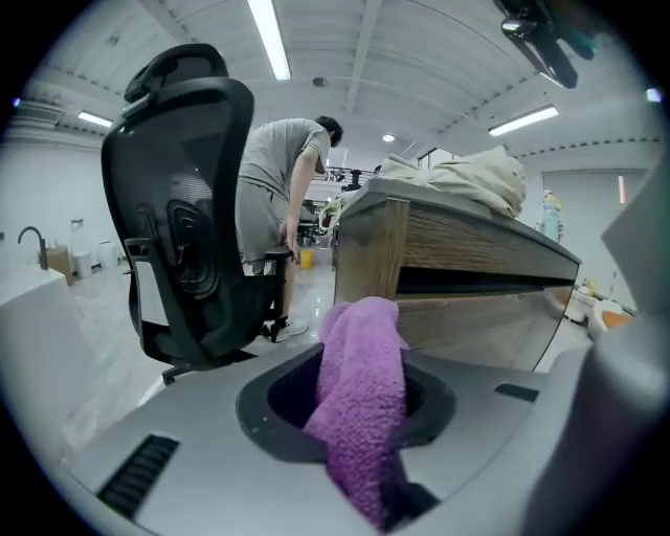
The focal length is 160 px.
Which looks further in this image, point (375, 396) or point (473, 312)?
point (473, 312)

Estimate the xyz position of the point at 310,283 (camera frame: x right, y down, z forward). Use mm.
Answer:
(-346, 216, 2014)

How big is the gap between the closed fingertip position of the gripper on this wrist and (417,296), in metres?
0.081

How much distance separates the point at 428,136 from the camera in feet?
7.719

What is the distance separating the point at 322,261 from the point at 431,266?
2.817m

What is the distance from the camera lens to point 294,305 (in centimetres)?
143.9

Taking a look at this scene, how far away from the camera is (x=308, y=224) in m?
3.257

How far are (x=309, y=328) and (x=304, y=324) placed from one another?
59 mm

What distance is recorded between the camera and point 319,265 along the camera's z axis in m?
2.937

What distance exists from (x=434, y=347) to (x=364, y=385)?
0.142 metres

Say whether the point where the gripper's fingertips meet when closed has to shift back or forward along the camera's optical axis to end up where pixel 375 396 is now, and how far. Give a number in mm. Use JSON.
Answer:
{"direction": "back", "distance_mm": 53}

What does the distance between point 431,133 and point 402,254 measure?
149.95 inches

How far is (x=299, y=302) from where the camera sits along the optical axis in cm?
150.7

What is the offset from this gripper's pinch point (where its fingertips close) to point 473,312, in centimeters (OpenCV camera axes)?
(15.3, 0.1, 3.9)

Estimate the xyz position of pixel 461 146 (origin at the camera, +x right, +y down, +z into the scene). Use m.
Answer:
(2.575, -2.510, 2.298)

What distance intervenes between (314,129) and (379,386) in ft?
3.279

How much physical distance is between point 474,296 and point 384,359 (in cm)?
16.1

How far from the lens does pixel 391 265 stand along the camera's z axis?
0.134m

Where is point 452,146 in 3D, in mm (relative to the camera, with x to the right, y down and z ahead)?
(2390, -2499, 2360)

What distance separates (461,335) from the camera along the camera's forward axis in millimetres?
154

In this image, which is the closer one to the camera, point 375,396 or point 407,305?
point 375,396

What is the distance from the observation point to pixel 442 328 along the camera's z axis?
0.480 ft

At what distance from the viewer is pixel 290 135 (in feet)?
2.173
